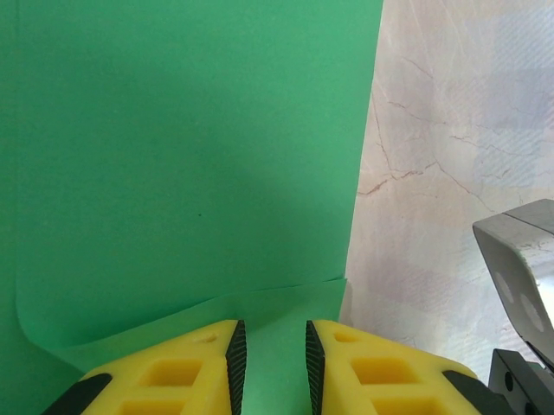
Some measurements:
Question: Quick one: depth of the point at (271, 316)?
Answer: Approximately 10.1 centimeters

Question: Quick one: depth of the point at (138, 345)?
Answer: Approximately 7.6 centimeters

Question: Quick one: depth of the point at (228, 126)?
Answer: Approximately 8.1 centimeters

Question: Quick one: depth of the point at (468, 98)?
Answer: Approximately 16.3 centimeters

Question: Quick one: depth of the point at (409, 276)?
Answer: Approximately 15.5 centimeters

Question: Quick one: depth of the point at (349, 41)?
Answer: Approximately 10.3 centimeters

